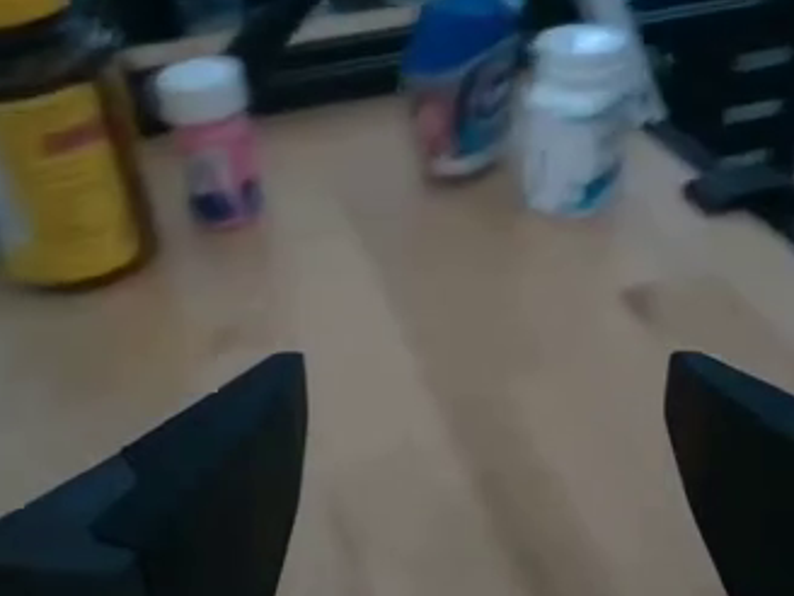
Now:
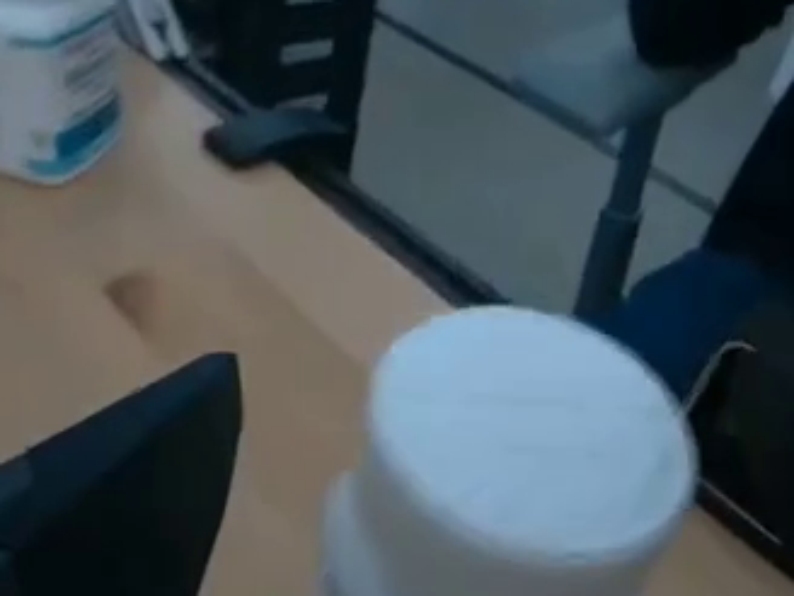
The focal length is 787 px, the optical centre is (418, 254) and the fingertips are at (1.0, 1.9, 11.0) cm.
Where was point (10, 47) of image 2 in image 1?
[563, 123]
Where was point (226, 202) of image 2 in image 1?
[705, 240]
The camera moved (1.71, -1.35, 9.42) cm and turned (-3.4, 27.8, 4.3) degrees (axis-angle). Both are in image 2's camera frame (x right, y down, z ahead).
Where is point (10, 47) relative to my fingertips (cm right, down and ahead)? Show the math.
Match in image 1: (563, 123)
Lens distortion: small
Without the rotation = (563, 123) rotated by (3.4, -27.8, -4.3) degrees = (159, 72)
Disparity in x = 159 - 10 = 149 px
Pixels from centre = 159 - 418 = -259 px
Depth = (focal length × move right - pixels from centre × move ahead) / disparity = (787 × 1.71 - (-259) × 9.42) / 149 = (1345.77 - (-2439.78)) / 149 = 3785.55 / 149 = 25.4 cm
Right of the camera = (x - centre x) × depth / focal length = (10 - 418) × 25.4 / 787 = -13.2 cm
Down from the camera = (y - centre y) × depth / focal length = (47 - 254) × 25.4 / 787 = -6.7 cm
From the fingertips = (right, down, depth) - fingertips = (-13.2, -6.7, 25.4) - (1.0, 1.9, 11.0) = (-14.2, -8.6, 14.4) cm
Is that point where the fingertips would close? no
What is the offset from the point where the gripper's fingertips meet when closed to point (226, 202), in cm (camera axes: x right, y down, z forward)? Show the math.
Match in image 1: (705, 240)
Lens distortion: small
Without the rotation = (705, 240) rotated by (3.4, -27.8, -4.3) degrees = (308, 188)
Disparity in x = 308 - 226 = 82 px
Pixels from centre = 308 - 418 = -110 px
Depth = (focal length × move right - pixels from centre × move ahead) / disparity = (787 × 1.71 - (-110) × 9.42) / 82 = (1345.77 - (-1036.2)) / 82 = 2381.97 / 82 = 29.0 cm
Right of the camera = (x - centre x) × depth / focal length = (226 - 418) × 29.0 / 787 = -7.1 cm
Down from the camera = (y - centre y) × depth / focal length = (202 - 254) × 29.0 / 787 = -1.9 cm
From the fingertips = (right, down, depth) - fingertips = (-7.1, -1.9, 29.0) - (1.0, 1.9, 11.0) = (-8.1, -3.8, 18.0) cm
Is that point where the fingertips would close? no
